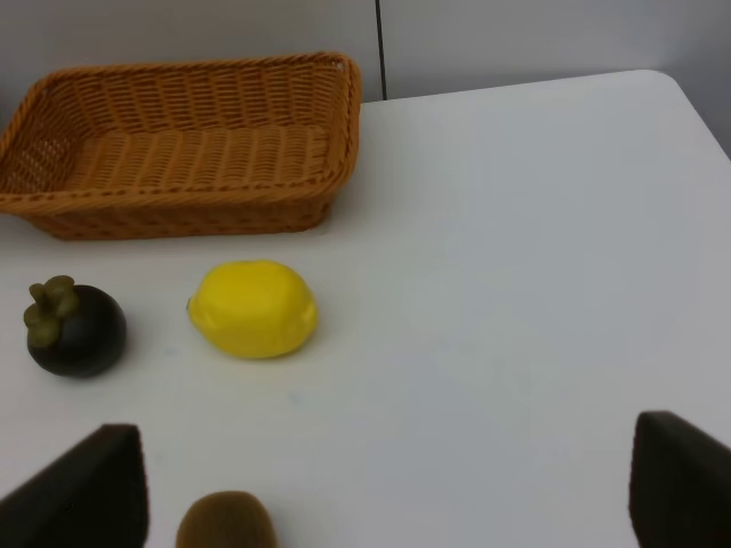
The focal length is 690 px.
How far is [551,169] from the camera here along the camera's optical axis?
57.8cm

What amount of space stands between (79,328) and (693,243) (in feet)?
1.42

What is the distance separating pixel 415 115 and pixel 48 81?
32.5 centimetres

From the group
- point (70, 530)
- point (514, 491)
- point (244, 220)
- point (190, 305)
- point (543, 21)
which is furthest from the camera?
point (543, 21)

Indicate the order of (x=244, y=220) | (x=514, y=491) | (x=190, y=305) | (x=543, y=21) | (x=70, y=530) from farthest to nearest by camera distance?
(x=543, y=21) → (x=244, y=220) → (x=190, y=305) → (x=514, y=491) → (x=70, y=530)

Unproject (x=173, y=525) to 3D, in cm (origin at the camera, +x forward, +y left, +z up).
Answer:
(39.7, 10.9, -14.1)

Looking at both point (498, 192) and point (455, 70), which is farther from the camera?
point (455, 70)

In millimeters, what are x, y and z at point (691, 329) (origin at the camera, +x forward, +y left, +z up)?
(459, -217, -34)

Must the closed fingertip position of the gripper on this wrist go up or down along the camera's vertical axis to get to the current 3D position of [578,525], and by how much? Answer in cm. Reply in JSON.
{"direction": "down", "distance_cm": 10.4}

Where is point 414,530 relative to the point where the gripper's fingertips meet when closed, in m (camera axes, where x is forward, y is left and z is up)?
(0.264, -0.024, -0.109)

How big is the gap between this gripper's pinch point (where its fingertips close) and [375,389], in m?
0.33

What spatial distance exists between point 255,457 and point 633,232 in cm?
32.1

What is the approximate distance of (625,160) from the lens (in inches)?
22.75

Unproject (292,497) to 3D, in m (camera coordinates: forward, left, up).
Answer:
(0.402, 0.041, -0.127)

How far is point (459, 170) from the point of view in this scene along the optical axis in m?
0.59

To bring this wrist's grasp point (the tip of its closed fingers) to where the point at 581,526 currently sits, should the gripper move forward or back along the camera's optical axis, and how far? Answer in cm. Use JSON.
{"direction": "forward", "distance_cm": 25.8}

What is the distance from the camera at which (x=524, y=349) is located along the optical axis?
458 millimetres

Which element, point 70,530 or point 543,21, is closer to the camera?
point 70,530

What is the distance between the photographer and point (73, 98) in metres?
0.62

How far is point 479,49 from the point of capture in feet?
2.16

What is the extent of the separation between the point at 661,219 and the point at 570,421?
0.20 m

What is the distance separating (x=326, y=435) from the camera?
1.403 ft

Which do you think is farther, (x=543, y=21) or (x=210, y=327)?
(x=543, y=21)

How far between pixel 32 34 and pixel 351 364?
44.7cm

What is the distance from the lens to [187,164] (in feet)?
2.03

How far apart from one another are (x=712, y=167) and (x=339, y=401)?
363 millimetres

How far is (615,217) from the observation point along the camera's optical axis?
53.4 cm
